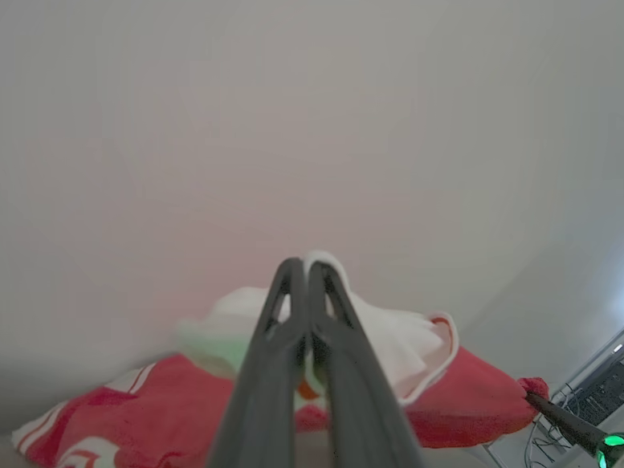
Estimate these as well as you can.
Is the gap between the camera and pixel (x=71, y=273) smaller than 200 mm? no
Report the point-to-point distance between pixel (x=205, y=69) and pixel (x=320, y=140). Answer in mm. about 121 mm
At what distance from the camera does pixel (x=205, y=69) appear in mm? about 285 mm
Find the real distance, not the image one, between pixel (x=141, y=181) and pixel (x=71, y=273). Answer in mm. about 101 mm
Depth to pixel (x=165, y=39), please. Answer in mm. about 264 mm
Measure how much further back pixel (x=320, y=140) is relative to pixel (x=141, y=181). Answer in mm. about 49 mm
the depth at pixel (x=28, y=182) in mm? about 278 mm
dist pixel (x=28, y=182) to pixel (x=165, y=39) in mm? about 142 mm
